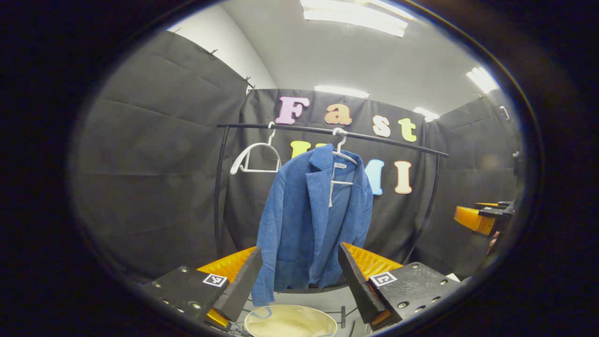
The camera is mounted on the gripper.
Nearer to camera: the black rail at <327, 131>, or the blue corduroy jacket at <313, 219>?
Going with the blue corduroy jacket.

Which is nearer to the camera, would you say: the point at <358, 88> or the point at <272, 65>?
The point at <272, 65>, it seems.

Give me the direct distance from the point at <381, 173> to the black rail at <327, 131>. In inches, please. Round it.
It comes to 28 inches.

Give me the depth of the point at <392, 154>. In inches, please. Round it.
38 inches, roughly.

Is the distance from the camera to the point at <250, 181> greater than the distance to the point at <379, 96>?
no

